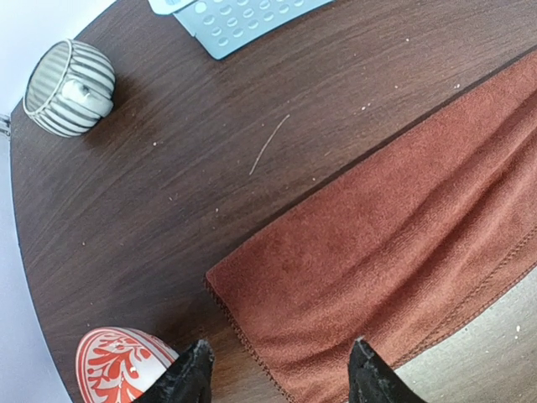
If the robot was trying to centre the rust-red towel at pixel (396,253), did its aim overshoot to the left?
Yes.
Which half, top or bottom, does the rust-red towel at pixel (396,253) occupy after the frame is given a three-quarter turn anticlockwise?
Bottom.
If the camera had to face the striped cup squarely, which way would it rotate, left or right?
Left.
